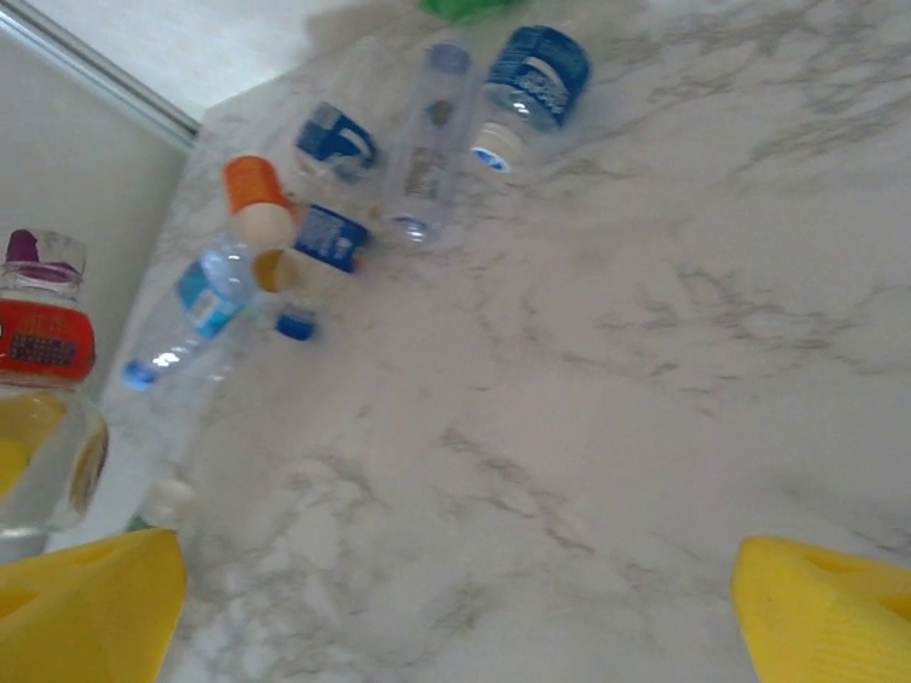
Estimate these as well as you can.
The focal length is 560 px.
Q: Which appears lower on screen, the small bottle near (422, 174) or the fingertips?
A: In the image, the fingertips appear lower than the small bottle near (422, 174).
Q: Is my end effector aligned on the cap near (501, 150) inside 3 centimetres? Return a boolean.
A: False
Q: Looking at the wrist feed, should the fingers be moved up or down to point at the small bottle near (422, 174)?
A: In the picture, up.
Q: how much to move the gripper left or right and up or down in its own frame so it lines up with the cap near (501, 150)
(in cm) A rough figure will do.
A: Move 3 centimetres to the right and 3 centimetres up.
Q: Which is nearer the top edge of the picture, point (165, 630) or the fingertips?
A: The fingertips are closer to the top edge than point (165, 630).
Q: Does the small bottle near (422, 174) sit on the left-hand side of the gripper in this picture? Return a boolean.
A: True
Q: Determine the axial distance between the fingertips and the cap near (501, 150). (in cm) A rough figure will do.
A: About 33 centimetres along the axis.
